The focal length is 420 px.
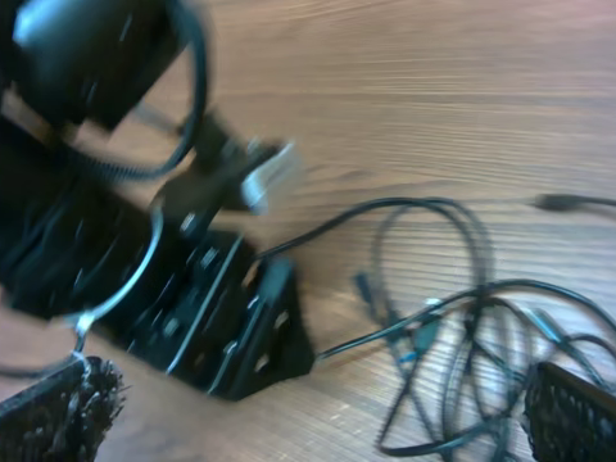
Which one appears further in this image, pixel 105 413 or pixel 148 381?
pixel 148 381

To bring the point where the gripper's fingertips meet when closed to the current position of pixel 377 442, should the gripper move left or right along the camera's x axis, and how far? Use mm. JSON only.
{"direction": "right", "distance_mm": 47}

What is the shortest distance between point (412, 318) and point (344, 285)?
0.065 m

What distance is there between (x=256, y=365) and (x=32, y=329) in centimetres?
43.5

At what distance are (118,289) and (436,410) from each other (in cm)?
23.1

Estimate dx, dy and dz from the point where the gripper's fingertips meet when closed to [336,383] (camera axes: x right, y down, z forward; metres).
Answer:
(0.019, 0.086, 0.233)

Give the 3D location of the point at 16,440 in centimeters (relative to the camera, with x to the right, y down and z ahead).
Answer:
(-4.7, 3.4, 6.9)

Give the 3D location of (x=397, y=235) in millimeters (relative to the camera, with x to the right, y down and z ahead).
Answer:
(78, 4, 357)

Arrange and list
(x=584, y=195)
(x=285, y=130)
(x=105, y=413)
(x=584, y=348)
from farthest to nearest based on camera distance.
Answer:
(x=285, y=130) → (x=584, y=195) → (x=584, y=348) → (x=105, y=413)

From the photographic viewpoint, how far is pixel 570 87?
0.345 m

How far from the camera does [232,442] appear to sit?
34.4cm

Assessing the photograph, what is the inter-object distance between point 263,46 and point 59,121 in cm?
44.0

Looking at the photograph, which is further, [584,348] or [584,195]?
[584,195]

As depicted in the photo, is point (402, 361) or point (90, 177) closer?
point (90, 177)

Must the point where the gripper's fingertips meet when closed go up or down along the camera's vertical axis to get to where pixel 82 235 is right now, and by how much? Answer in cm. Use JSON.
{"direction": "up", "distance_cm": 3.3}

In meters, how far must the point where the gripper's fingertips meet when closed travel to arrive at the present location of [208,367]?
0.098

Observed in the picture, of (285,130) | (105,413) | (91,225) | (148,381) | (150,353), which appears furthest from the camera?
(285,130)

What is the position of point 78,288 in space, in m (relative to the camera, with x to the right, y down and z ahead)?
(-0.087, 0.022, 0.163)

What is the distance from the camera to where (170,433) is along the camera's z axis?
1.221ft

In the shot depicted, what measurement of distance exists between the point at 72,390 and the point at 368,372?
0.268 meters

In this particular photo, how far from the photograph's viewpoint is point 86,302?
16.8 cm

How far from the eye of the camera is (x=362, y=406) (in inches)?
12.33

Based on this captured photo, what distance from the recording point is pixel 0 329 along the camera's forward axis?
0.527 metres

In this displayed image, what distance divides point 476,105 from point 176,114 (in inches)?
14.90

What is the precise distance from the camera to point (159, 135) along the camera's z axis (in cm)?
55.5

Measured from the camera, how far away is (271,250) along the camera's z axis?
40.6cm

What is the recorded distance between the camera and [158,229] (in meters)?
0.184
